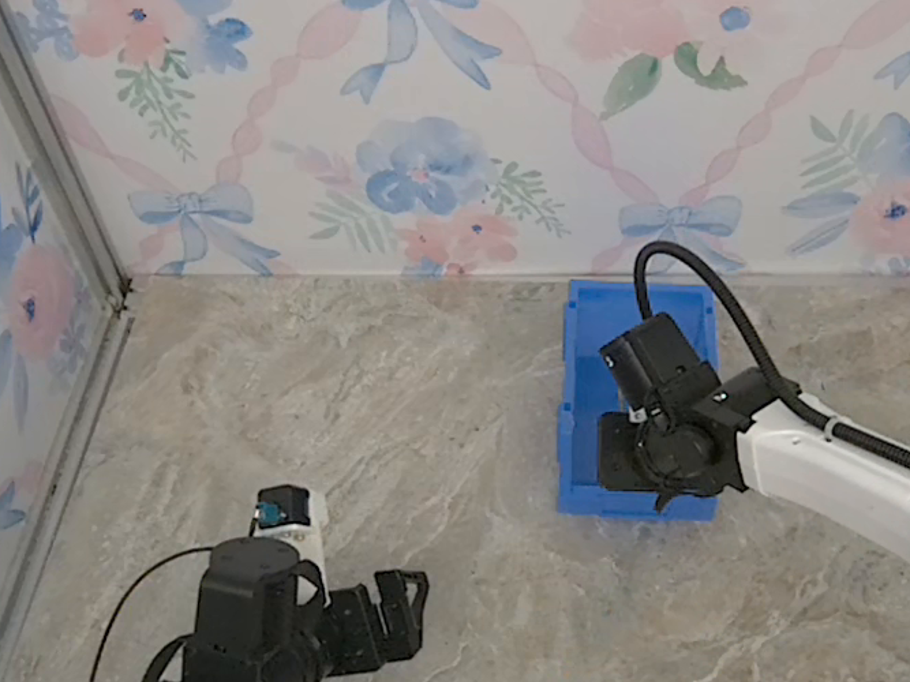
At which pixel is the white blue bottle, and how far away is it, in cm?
(287, 512), 74.3 cm
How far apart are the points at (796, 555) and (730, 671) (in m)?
0.14
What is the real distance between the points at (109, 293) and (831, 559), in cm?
89.6
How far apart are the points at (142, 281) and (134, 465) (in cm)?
28.4
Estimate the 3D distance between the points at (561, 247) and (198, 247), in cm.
43.7
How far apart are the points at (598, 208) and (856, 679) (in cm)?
58.3
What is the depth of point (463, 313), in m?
1.20
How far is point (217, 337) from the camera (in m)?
1.17
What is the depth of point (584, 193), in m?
1.16
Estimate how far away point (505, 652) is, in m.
0.94
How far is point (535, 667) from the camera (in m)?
0.93
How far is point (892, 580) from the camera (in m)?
0.98
